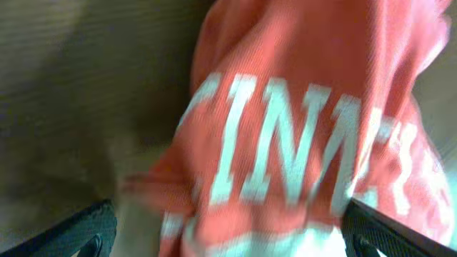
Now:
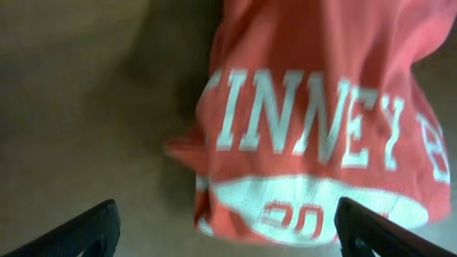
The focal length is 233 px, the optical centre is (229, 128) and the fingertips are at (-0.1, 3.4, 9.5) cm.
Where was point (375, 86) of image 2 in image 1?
[393, 115]
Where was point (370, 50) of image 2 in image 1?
[396, 71]
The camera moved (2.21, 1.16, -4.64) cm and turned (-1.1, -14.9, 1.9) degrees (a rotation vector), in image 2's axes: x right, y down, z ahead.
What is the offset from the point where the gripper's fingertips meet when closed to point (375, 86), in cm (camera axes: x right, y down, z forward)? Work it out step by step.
Match in image 1: (393, 115)
Lens distortion: small
With the camera's turn undone = (393, 115) rotated by (1.1, 14.9, -1.9) degrees = (507, 98)
Parallax in x = 507 − 375 = 132 px
Pixels from centre = 507 − 229 = 278 px
Depth = (focal length × move right − pixels from centre × move ahead) ÷ parallax = (233 × 2.21 − 278 × (-4.64)) ÷ 132 = (514.93 − (-1289.92)) ÷ 132 = 1804.85 ÷ 132 = 13.7 cm
Right of the camera = (x − centre x) × depth ÷ focal length = (375 − 229) × 13.7 ÷ 233 = 8.6 cm
Down from the camera = (y − centre y) × depth ÷ focal length = (86 − 128) × 13.7 ÷ 233 = -2.5 cm
From the fingertips = (right, down, depth) − fingertips = (8.6, -2.5, 13.7) − (-0.1, 3.4, 9.5) = (8.7, -5.9, 4.2) cm
Would closing now pinch that exact spot? no
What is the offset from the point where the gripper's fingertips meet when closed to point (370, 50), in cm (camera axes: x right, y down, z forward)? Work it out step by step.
Match in image 1: (396, 71)
Lens distortion: small
With the camera's turn undone = (396, 71) rotated by (1.1, 14.9, -1.9) degrees = (511, 41)
Parallax in x = 511 − 370 = 141 px
Pixels from centre = 511 − 229 = 282 px
Depth = (focal length × move right − pixels from centre × move ahead) ÷ parallax = (233 × 2.21 − 282 × (-4.64)) ÷ 141 = (514.93 − (-1308.48)) ÷ 141 = 1823.41 ÷ 141 = 12.9 cm
Right of the camera = (x − centre x) × depth ÷ focal length = (370 − 229) × 12.9 ÷ 233 = 7.8 cm
Down from the camera = (y − centre y) × depth ÷ focal length = (50 − 128) × 12.9 ÷ 233 = -4.3 cm
From the fingertips = (right, down, depth) − fingertips = (7.8, -4.3, 12.9) − (-0.1, 3.4, 9.5) = (7.9, -7.7, 3.4) cm
Would closing now pinch that exact spot? no
